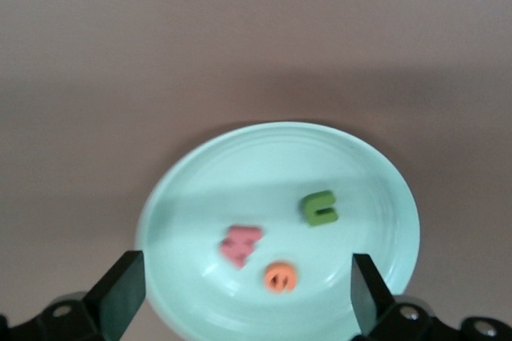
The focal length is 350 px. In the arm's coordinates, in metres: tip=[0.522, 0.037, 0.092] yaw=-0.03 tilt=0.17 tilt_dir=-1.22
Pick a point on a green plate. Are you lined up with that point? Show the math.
Green plate: at (363, 177)
Spot straight below the gripper: (249, 181)
Error right in the image ≈ 0.083 m
Error up in the image ≈ -0.001 m
Image right, in the arm's axes = (cos(yaw), sin(yaw)) = (cos(-0.03), sin(-0.03)) = (1.000, -0.030)
Image up, in the arm's axes = (-sin(yaw), cos(yaw)) = (0.030, 1.000)
Move = error right * image right + error up * image up = 0.083 * (1.000, -0.030) + (-0.001) * (0.030, 1.000) = (0.083, -0.003) m
Goal = tip + move = (0.522, 0.037) + (0.083, -0.003) = (0.605, 0.034) m
Length of the move = sqrt(0.083^2 + (-0.003)^2) = 0.083 m
Lined up (within 0.02 m)? 0.083 >= 0.02, so no
